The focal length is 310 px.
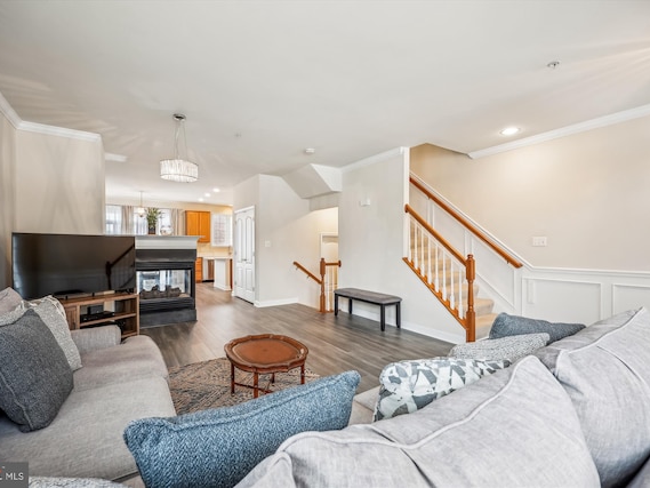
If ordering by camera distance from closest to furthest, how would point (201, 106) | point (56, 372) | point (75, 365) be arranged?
point (56, 372)
point (75, 365)
point (201, 106)

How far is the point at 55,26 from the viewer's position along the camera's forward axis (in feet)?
5.95

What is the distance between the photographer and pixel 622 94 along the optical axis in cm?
287

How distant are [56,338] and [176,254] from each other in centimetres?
316

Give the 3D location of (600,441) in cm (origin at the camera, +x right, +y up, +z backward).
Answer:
(66, -47, -76)

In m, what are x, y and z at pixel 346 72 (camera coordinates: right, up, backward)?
(0.17, 1.34, -2.40)

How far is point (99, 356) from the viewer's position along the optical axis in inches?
77.0

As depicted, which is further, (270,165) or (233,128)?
(270,165)

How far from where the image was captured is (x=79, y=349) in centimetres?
209

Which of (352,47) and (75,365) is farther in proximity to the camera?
(352,47)

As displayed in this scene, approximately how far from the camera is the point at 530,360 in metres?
0.76

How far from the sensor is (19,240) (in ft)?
9.10

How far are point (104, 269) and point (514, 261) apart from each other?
4.94 meters

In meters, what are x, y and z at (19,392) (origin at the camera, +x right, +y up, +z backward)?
(-1.14, -0.56, -1.11)

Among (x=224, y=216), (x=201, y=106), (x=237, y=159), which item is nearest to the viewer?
(x=201, y=106)

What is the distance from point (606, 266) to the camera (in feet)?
11.2

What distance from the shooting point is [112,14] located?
173cm

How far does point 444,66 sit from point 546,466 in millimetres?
2550

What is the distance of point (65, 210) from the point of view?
3497 mm

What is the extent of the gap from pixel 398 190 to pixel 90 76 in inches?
140

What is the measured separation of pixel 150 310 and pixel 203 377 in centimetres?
226

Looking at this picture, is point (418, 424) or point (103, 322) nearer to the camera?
point (418, 424)

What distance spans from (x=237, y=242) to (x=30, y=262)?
156 inches
